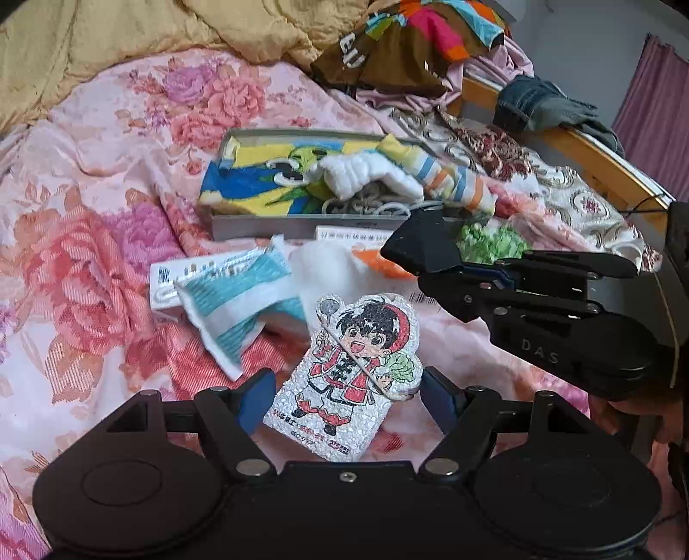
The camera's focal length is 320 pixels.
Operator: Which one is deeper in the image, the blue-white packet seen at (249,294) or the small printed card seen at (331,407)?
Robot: The blue-white packet.
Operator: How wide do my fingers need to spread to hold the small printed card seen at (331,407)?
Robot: 5.1 cm.
